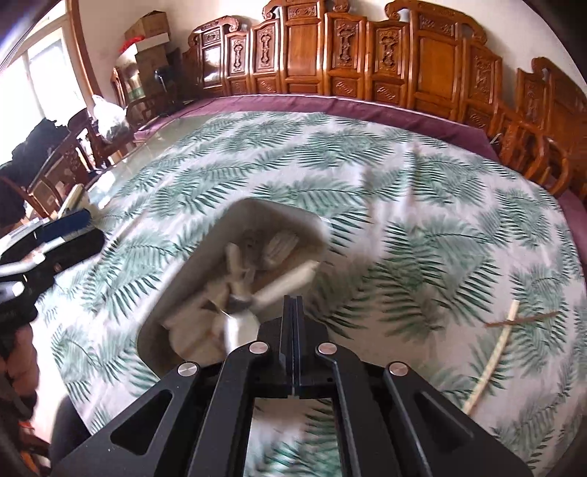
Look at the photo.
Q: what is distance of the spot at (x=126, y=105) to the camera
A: 108.0 cm
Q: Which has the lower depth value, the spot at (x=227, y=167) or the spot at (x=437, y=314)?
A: the spot at (x=437, y=314)
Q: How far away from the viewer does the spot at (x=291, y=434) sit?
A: 14.8 cm
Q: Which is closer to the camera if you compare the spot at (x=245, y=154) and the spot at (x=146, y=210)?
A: the spot at (x=146, y=210)
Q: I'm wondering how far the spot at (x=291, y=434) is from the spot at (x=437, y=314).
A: 18.8 cm
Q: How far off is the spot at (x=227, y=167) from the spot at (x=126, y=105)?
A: 157.7 cm
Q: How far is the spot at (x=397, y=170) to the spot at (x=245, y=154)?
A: 29.5 cm
